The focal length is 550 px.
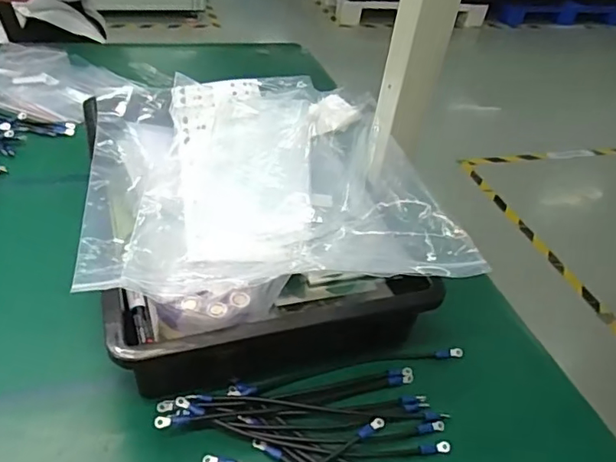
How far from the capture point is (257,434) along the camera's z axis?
1.455 feet

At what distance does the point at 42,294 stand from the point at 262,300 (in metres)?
0.27

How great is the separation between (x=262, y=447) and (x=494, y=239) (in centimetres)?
180.7

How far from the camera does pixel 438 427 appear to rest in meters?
0.47

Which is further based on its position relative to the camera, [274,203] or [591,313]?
[591,313]

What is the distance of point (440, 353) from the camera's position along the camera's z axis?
53.0cm

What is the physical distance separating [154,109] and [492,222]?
166.2 centimetres

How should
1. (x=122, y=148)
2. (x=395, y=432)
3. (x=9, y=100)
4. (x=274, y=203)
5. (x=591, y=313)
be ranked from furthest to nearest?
(x=591, y=313), (x=9, y=100), (x=122, y=148), (x=274, y=203), (x=395, y=432)

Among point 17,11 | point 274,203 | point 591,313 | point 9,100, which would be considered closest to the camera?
point 274,203

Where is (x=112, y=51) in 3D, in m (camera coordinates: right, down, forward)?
(-0.360, -0.331, 0.996)

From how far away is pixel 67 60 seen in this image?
92.6 centimetres

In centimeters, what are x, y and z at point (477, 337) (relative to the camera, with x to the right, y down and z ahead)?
(16.8, 10.6, 55.4)

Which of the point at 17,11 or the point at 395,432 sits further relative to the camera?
the point at 17,11

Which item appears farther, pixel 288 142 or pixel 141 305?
pixel 288 142

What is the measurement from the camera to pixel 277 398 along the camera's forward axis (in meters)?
0.47

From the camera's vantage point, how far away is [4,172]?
2.228 ft

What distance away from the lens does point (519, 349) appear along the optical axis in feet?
1.81

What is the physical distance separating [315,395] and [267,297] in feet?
0.32

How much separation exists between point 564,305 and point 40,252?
1.64 metres

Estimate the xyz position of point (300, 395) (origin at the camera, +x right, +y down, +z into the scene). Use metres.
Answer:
(-0.007, 0.142, 0.474)

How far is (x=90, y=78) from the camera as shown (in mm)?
924

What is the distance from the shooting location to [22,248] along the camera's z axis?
1.982 feet

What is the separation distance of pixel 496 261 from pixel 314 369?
171.8 centimetres
